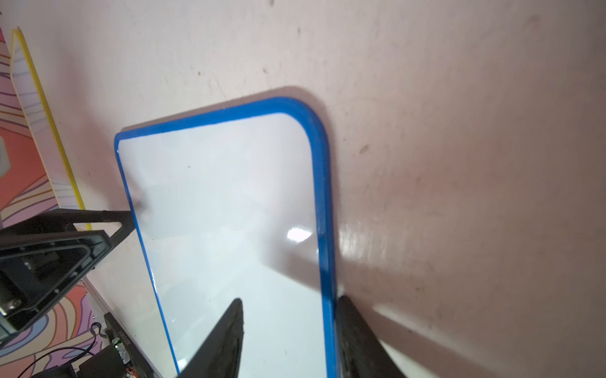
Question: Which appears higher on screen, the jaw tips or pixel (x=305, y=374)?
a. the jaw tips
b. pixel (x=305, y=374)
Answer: a

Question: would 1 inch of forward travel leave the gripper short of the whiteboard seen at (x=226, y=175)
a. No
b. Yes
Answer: b

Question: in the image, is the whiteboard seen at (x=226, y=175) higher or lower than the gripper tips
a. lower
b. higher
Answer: b

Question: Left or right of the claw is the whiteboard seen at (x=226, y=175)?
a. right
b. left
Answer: b

